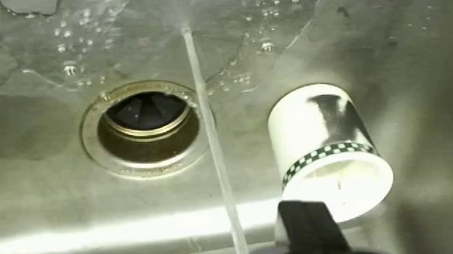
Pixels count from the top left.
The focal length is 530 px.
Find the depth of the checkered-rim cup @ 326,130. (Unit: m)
0.397m
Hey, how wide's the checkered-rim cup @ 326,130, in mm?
78mm
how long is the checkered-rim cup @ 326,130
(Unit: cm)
11.3cm
